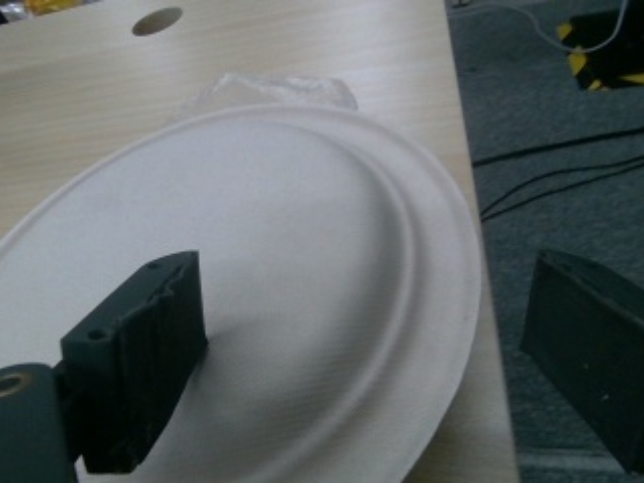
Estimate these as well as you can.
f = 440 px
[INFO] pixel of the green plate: No green plate in this image.
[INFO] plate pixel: 250,250
